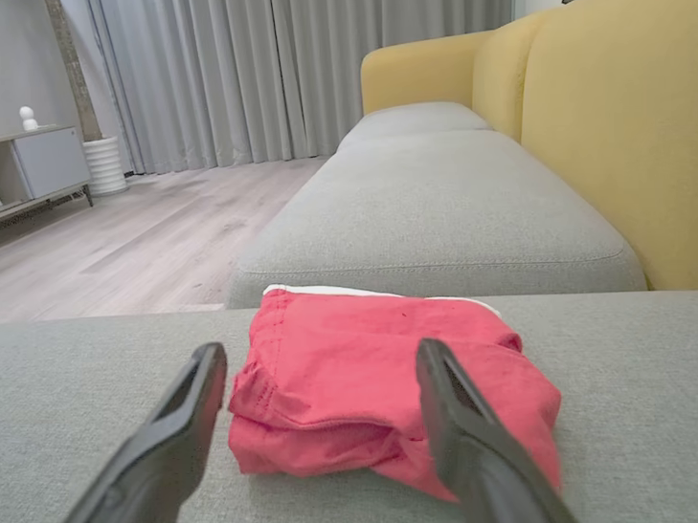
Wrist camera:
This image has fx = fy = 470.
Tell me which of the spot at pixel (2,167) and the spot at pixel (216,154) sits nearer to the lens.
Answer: spot at pixel (2,167)
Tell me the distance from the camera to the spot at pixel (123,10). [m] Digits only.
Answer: 3.51
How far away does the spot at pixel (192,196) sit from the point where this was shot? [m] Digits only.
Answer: 2.87
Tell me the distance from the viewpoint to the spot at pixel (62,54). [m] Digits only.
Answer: 3.00
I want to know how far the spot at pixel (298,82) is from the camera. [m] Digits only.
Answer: 3.55
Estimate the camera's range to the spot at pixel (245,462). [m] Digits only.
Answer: 0.21
